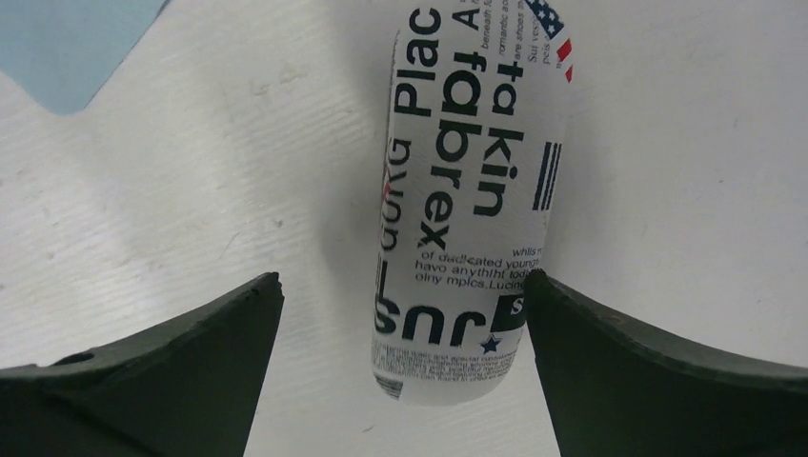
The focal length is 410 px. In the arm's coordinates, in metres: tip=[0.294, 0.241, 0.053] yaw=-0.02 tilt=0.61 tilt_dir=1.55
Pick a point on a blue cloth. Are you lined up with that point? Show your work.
Blue cloth: pixel (69, 38)
Spot straight below the gripper: (401, 281)
Error right in the picture: about -0.128 m
Error up in the picture: about 0.087 m
Picture right, in the arm's axes = (cos(yaw), sin(yaw)) = (cos(-0.02), sin(-0.02)) = (1.000, -0.020)
Picture up, in the arm's axes = (-sin(yaw), cos(yaw)) = (0.020, 1.000)
Move = error right * picture right + error up * picture up = -0.128 * (1.000, -0.020) + 0.087 * (0.020, 1.000) = (-0.126, 0.090) m
New position = tip + move = (0.294, 0.241) + (-0.126, 0.090) = (0.168, 0.331) m
Distance to move = sqrt((-0.126)^2 + 0.090^2) = 0.155 m
Lined up (within 0.02 m)? 0.155 >= 0.02, so no
